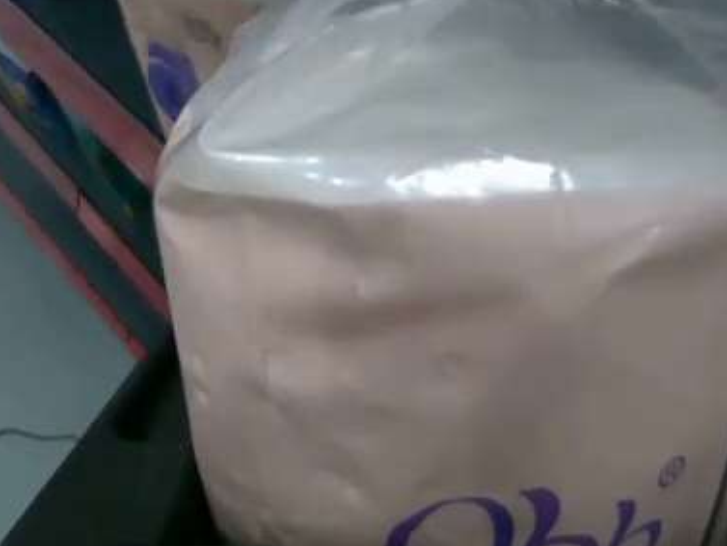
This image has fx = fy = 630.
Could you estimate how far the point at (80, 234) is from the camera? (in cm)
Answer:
about 135.3 cm
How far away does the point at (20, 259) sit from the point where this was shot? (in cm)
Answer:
about 149.4 cm
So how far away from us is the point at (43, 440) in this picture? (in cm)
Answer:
about 129.0 cm
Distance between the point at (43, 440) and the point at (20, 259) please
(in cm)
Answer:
about 44.3 cm
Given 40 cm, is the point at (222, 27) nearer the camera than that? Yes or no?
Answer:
yes
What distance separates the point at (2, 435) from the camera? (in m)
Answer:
about 1.293 m
